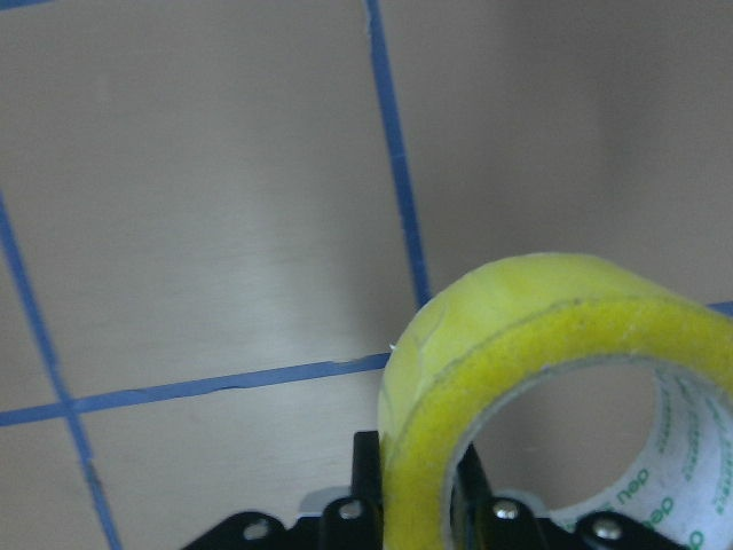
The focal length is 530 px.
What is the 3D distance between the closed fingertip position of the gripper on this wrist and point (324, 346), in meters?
0.187

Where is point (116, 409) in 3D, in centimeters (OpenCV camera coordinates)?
(-16.8, 8.8, 35.2)

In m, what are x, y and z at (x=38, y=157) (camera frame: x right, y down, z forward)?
(-0.199, -0.072, 0.319)

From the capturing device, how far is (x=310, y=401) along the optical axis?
1.150ft

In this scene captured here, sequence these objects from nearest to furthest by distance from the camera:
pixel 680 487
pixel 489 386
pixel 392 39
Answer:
1. pixel 489 386
2. pixel 680 487
3. pixel 392 39

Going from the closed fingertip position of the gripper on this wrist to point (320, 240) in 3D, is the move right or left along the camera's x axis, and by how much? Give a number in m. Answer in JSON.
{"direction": "left", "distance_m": 0.043}

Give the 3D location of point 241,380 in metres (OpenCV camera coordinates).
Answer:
(-0.084, 0.068, 0.348)

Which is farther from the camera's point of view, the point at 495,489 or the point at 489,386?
the point at 495,489

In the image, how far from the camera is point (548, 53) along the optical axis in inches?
12.02

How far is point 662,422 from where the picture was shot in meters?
0.159

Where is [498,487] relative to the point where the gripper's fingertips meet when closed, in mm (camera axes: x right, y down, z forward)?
(76, 86, 203)

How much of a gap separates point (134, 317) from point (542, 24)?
30.3cm

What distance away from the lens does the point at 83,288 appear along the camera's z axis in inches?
13.21

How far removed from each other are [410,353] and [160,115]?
0.250 metres

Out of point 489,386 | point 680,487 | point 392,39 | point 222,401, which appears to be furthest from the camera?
point 222,401

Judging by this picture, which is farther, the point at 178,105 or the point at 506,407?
the point at 506,407

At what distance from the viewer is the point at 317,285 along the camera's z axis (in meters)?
0.334

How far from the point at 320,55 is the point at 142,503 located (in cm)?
31.7

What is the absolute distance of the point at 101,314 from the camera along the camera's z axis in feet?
1.113

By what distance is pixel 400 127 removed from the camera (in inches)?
12.39

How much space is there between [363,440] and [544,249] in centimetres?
21.8

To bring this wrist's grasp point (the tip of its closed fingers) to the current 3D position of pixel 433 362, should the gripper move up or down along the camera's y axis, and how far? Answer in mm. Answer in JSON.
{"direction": "up", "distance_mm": 38}

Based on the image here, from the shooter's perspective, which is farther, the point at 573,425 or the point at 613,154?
the point at 573,425

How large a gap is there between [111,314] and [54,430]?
0.094 meters

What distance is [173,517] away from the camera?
368 millimetres

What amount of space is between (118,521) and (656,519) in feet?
1.162

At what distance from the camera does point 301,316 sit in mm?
339
